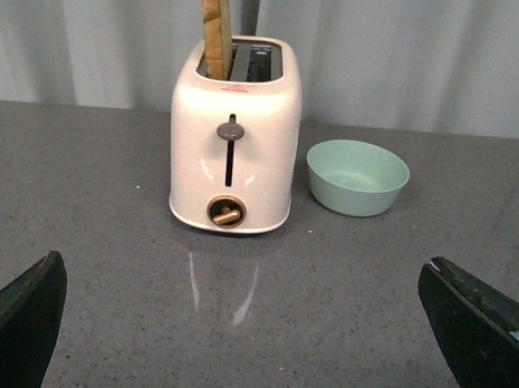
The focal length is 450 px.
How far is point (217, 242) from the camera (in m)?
0.472
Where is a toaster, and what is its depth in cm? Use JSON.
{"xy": [233, 126], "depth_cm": 38.4}
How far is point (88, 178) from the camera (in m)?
0.576
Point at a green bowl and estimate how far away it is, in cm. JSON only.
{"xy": [357, 178], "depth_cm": 58.0}
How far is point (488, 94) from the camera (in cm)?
68.1
